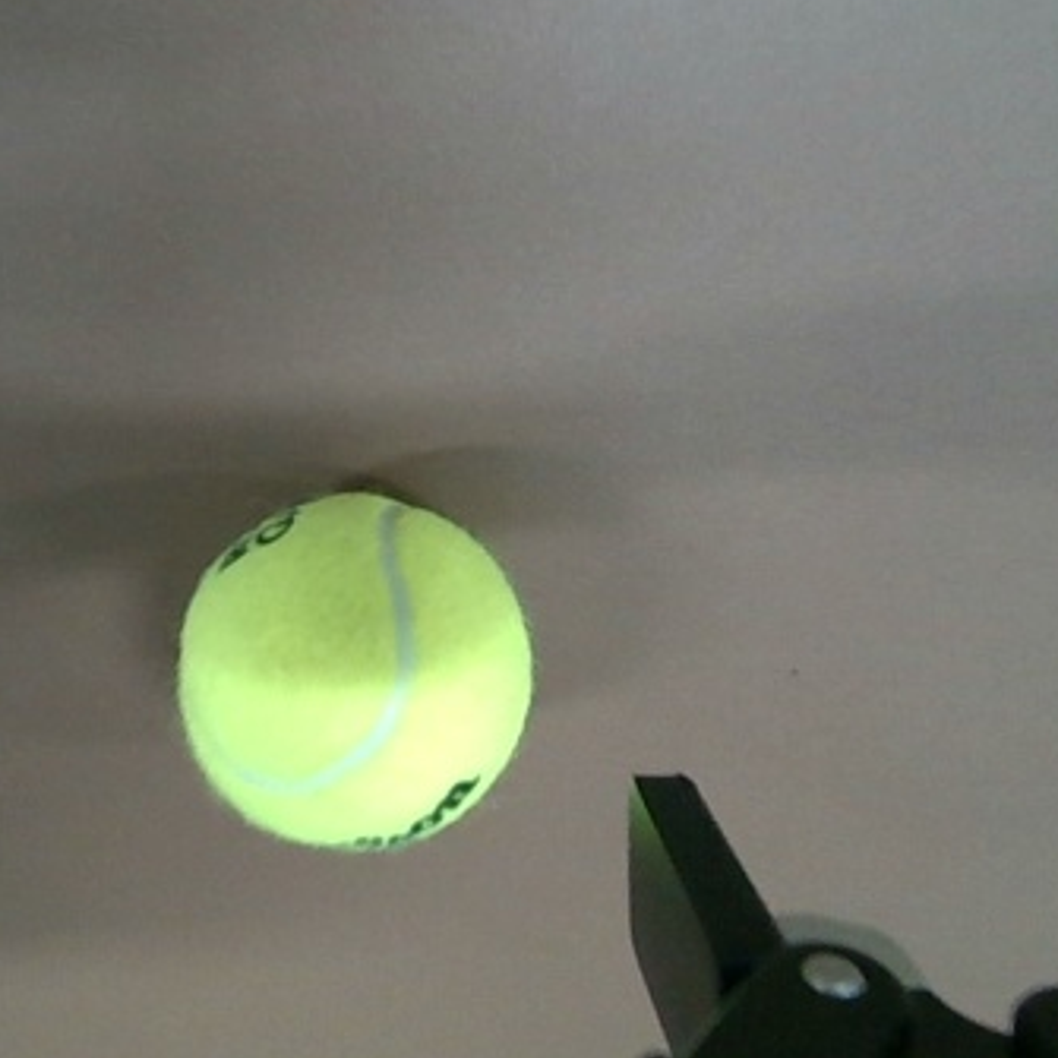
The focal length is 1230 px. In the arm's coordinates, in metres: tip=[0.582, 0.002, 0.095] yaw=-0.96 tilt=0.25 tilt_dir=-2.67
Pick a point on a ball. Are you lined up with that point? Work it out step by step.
Ball: pixel (358, 671)
Spot straight below the gripper: (296, 597)
Offset right in the picture ≈ 0.011 m
Offset up in the picture ≈ -0.008 m
Picture right, in the arm's axes = (cos(yaw), sin(yaw)) = (cos(-0.96), sin(-0.96)) = (0.574, -0.819)
Picture up, in the arm's axes = (-sin(yaw), cos(yaw)) = (0.819, 0.574)
Move = offset right · picture right + offset up · picture up = 0.011 · (0.574, -0.819) + (-0.008) · (0.819, 0.574) = (0.000, -0.014) m
Target = tip + move = (0.582, 0.002) + (0.000, -0.014) = (0.582, -0.012) m
Distance to move = √(0.000² + (-0.014)²) = 0.014 m
Lined up (within 0.02 m)? 0.014 < 0.02, so yes
